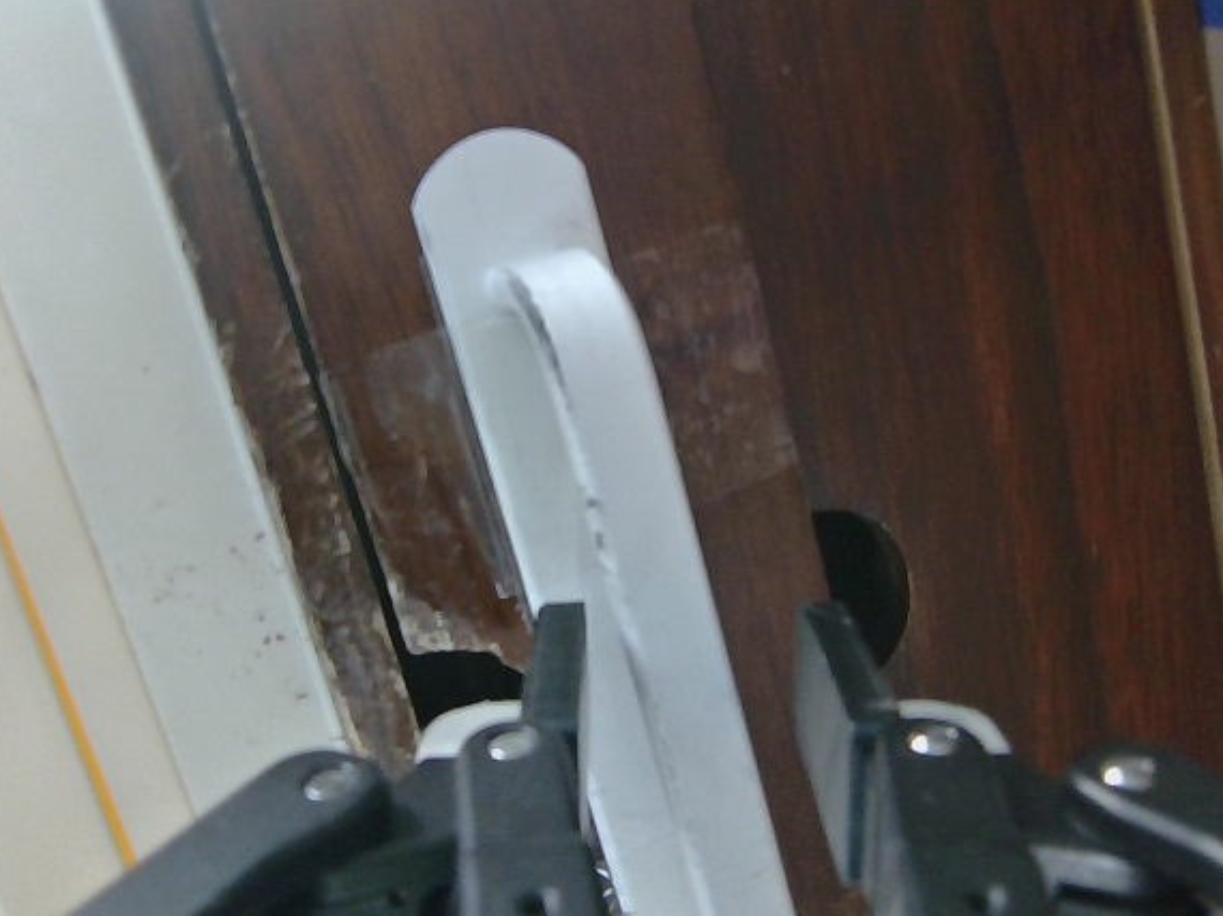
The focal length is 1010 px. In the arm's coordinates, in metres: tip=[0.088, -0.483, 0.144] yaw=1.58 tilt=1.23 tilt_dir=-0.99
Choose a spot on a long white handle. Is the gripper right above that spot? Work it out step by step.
Long white handle: at (627, 530)
Spot straight below the gripper: (693, 640)
Gap right in the picture ≈ -0.007 m
Gap up in the picture ≈ 0.023 m
Picture right, in the arm's axes = (cos(yaw), sin(yaw)) = (cos(1.58), sin(1.58)) = (-0.009, 1.000)
Picture up, in the arm's axes = (-sin(yaw), cos(yaw)) = (-1.000, -0.009)
Move = gap right × picture right + gap up × picture up = -0.007 × (-0.009, 1.000) + 0.023 × (-1.000, -0.009) = (-0.023, -0.007) m
New position = tip + move = (0.088, -0.483) + (-0.023, -0.007) = (0.065, -0.490) m
Length of the move = √((-0.023)² + (-0.007)²) = 0.024 m
Lined up (within 0.02 m)? 0.024 ≥ 0.02, so no
